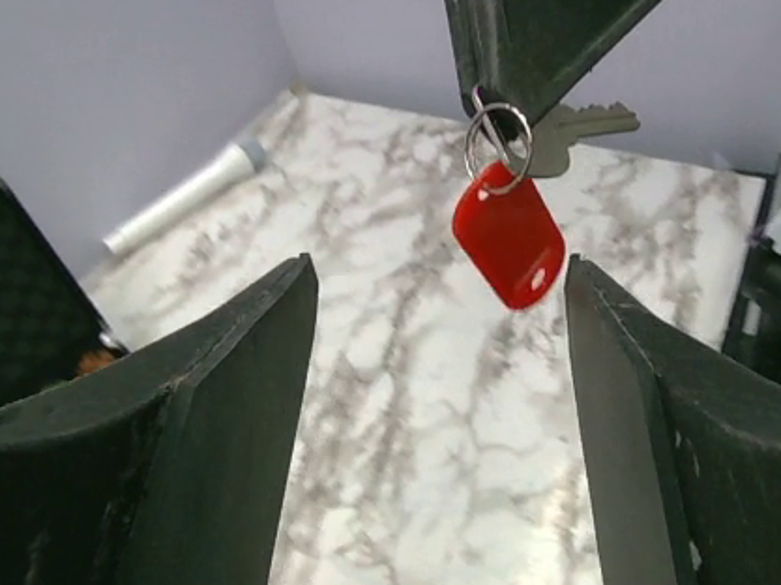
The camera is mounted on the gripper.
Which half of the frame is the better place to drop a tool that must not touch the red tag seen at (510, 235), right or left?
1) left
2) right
1
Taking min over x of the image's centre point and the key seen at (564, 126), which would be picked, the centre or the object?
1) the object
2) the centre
2
